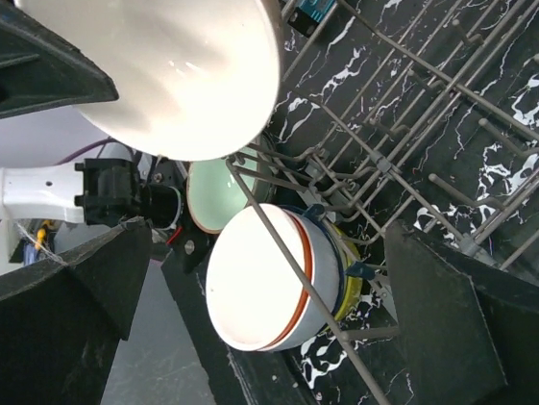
With the gripper as reference, the white bowl @ (x=162, y=8) sits to the left.
Measured from the camera, the white bowl @ (x=162, y=8) is 7.4 inches away.
